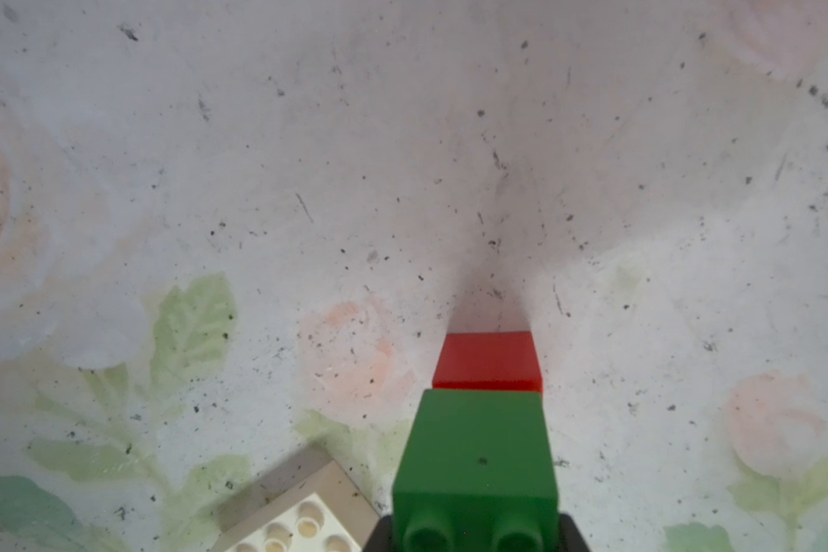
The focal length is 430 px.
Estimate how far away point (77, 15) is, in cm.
13.9
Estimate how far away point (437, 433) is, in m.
0.097
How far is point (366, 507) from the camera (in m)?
0.174
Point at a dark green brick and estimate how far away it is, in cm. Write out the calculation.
Pixel: (477, 502)
Edge pixels: (394, 513), (557, 517)
Span in the image = √((557 - 394)² + (517 - 513)²) = 163 px
True span ≈ 3.1 cm
Depth = focal length × true span / span in the image = 430 × 3.1 / 163 = 8.2 cm
